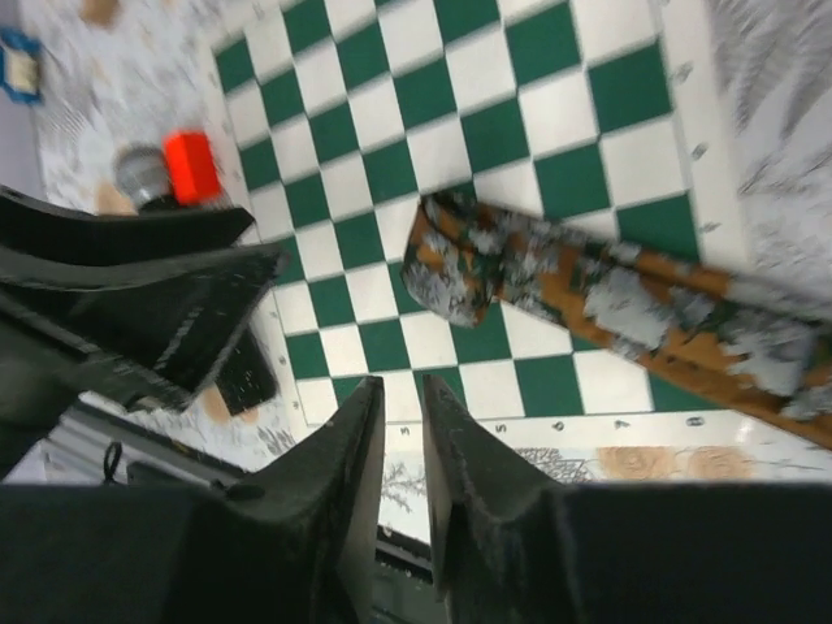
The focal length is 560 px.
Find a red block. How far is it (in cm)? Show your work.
Pixel: (191, 168)
Edges: (169, 173), (212, 161)
Size in the image = sqrt((212 - 169)**2 + (173 - 161)**2) = 45 px
True size ~ 3.4 cm
Distance from the camera = focal length * true size / size in the image = 560 * 3.4 / 45 = 42.3 cm
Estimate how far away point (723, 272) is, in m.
0.267
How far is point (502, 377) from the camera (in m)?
0.347
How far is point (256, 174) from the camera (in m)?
0.424
